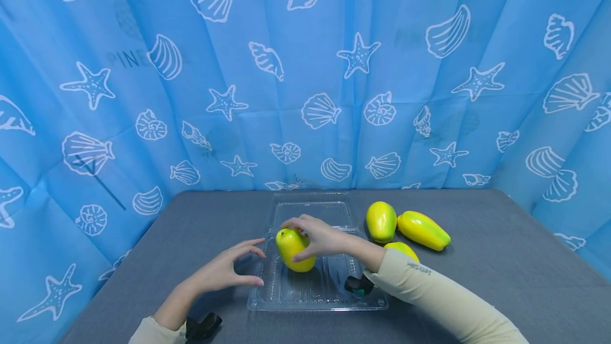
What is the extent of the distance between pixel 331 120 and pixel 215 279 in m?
0.453

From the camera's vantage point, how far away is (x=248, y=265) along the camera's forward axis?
495 mm

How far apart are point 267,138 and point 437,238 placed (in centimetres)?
47.6

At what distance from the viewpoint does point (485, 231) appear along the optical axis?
1.776 ft

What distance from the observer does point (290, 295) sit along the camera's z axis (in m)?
0.433

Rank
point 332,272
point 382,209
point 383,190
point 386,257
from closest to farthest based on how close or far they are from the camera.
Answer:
point 386,257, point 332,272, point 382,209, point 383,190

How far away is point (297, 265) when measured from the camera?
451 millimetres

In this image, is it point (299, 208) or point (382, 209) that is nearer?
point (382, 209)

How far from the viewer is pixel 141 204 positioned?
1.976ft

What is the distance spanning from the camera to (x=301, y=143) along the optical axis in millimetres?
627

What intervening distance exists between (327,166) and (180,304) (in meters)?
0.474

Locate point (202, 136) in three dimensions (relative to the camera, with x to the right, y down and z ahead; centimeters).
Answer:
(-27.3, -10.6, 62.6)

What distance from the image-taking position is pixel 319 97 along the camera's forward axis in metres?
0.544

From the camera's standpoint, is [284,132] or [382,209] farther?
[284,132]

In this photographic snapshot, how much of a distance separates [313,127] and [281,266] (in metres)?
0.377

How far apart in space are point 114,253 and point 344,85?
2.240 ft

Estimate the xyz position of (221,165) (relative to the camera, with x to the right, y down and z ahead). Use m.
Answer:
(-0.240, -0.017, 0.682)

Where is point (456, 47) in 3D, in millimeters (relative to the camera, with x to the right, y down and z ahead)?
(316, -280, 462)

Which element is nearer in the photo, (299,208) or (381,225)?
(381,225)

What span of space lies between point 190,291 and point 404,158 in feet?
1.945

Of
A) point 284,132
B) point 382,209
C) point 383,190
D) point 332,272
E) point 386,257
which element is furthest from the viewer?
point 383,190

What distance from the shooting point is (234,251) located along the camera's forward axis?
16.28 inches

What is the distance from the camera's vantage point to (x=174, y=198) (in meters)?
0.718
